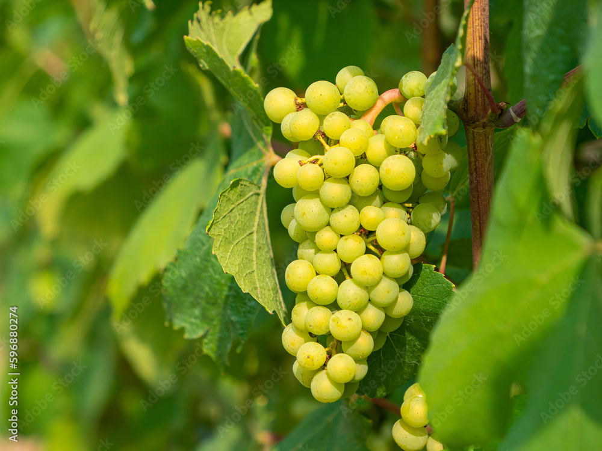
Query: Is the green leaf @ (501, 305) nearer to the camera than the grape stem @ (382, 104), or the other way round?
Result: the green leaf
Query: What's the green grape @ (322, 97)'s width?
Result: 1.4 centimeters
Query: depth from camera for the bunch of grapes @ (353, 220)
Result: 32.6 centimeters
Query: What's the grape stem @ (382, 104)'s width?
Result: 0.5 centimeters
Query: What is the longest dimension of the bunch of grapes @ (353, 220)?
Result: 13.4 centimeters
